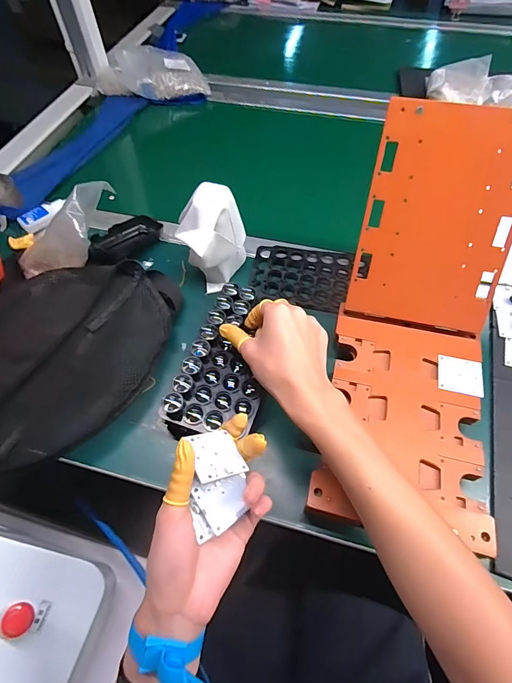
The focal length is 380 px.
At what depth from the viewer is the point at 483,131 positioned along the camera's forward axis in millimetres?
379

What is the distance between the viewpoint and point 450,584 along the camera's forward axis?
10.59 inches

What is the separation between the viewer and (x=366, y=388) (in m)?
0.426

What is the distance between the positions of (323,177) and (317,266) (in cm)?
52.8

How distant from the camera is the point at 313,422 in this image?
32.7 centimetres

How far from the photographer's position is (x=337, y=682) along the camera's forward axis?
432mm

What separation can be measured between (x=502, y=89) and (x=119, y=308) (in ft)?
2.931

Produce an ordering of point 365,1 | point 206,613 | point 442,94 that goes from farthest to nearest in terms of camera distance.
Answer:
point 365,1 → point 442,94 → point 206,613

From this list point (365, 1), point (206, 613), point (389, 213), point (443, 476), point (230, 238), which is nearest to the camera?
point (206, 613)

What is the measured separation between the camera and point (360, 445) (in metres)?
0.320

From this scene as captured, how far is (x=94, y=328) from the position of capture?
1.536 ft

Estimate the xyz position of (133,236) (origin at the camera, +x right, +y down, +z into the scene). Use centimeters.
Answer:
(-19.1, -16.4, 58.7)

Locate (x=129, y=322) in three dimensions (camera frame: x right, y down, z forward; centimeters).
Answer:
(-16.0, -2.4, 47.5)

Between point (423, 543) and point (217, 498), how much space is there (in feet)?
0.523

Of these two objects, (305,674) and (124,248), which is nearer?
(305,674)

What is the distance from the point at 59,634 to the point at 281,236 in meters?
0.974

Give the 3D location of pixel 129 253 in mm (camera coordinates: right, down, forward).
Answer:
(-191, -133, 568)

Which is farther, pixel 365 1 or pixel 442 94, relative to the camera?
pixel 365 1

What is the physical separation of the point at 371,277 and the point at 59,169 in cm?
61.5

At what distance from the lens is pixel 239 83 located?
868mm

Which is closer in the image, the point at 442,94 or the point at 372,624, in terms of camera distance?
the point at 372,624

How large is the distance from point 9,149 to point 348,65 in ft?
3.342

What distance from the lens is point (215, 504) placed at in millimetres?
317
